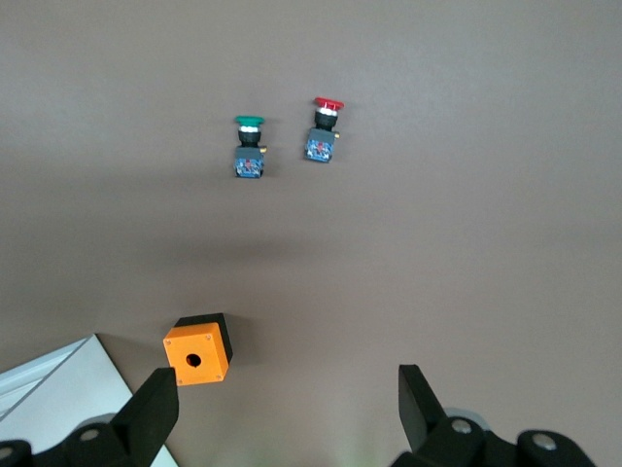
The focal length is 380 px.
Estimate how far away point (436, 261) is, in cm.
54.9
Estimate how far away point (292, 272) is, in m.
0.560
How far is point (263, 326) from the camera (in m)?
0.585
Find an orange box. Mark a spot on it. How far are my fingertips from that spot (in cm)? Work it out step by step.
Where the fingertips would meet: at (288, 372), depth ~ 16.4 cm
Orange box: at (197, 345), depth ~ 52.9 cm
Ahead = object depth - fingertip depth = 52.9 - 16.4 = 36.5 cm
Right of the fingertips ~ -15.2 cm
Down from the fingertips ~ 9.6 cm
Distance = sqrt(ahead**2 + right**2 + down**2) = sqrt(36.5**2 + (-15.2)**2 + 9.6**2) = 40.7 cm
